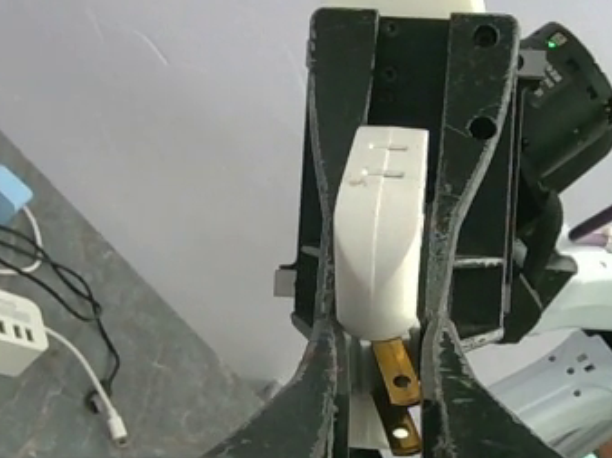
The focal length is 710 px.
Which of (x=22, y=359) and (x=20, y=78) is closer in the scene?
(x=22, y=359)

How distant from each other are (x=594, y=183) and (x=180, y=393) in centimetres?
49.0

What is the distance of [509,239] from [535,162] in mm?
91

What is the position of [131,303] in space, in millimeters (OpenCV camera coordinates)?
(-169, 73, 723)

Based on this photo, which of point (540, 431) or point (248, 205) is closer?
point (540, 431)

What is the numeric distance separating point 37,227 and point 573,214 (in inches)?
21.72

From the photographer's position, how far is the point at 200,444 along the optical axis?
0.640m

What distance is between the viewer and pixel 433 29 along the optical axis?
0.742ft

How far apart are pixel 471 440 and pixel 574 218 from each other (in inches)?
29.30

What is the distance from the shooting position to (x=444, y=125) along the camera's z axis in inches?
7.84

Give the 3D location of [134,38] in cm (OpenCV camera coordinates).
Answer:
(-17.6, -19.9, 77.4)

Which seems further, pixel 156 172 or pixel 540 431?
pixel 156 172

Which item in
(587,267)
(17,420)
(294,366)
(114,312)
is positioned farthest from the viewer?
(294,366)

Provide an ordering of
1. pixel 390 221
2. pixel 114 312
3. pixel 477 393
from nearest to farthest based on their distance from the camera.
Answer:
pixel 477 393, pixel 390 221, pixel 114 312

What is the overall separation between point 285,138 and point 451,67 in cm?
57.8

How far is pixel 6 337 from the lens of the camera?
1.635 ft

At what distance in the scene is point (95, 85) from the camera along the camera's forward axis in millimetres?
788

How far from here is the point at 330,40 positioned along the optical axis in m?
0.219

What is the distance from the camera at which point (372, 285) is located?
12.7cm

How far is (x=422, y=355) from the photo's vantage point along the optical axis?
0.120 m

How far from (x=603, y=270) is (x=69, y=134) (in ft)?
1.961

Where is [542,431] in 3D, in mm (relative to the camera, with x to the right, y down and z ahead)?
(175, 151, 505)

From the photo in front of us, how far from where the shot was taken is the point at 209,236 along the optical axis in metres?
0.812
